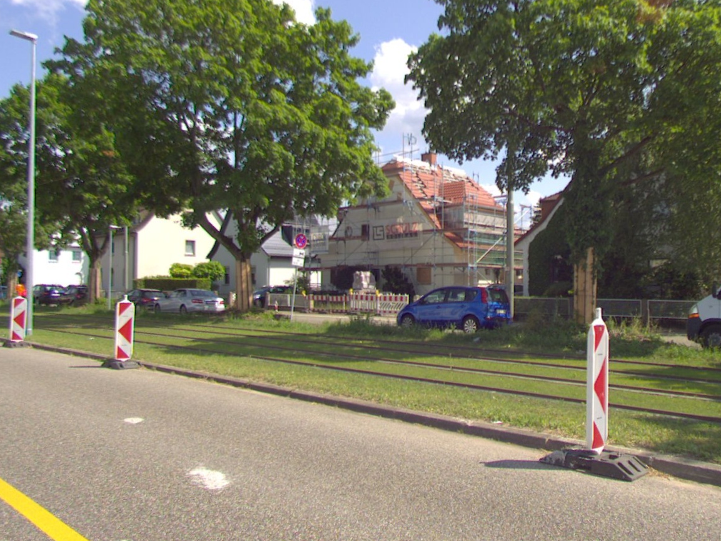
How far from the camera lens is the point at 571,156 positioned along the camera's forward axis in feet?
62.8

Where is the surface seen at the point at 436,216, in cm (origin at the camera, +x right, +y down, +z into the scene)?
(484, -336, 3914)

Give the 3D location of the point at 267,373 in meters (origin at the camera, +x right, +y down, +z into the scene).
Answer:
(-1.50, 1.66, 10.62)

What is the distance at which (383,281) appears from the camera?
135ft

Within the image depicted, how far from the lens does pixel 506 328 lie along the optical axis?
55.8 ft

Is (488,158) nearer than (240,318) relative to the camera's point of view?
Yes

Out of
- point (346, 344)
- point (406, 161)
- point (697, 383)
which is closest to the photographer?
point (697, 383)

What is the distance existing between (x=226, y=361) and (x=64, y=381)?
10.7 feet

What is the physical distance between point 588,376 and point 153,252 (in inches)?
2340

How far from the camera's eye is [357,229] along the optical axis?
1706 inches

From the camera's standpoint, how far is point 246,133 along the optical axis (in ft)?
77.7

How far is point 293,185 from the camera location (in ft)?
95.0

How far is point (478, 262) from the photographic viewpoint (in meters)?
38.4

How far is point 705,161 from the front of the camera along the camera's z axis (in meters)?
13.2

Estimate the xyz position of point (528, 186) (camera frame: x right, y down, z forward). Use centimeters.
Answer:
(525, -254, 1900)

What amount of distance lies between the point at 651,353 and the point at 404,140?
28305 millimetres

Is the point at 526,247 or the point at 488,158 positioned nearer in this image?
the point at 488,158

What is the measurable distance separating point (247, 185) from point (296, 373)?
580 inches

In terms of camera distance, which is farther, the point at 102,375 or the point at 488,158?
the point at 488,158

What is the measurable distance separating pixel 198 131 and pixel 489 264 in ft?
63.3

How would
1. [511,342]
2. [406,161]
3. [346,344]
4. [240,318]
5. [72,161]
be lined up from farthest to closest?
[406,161], [72,161], [240,318], [346,344], [511,342]

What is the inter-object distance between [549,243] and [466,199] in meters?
8.59

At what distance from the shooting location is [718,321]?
529 inches
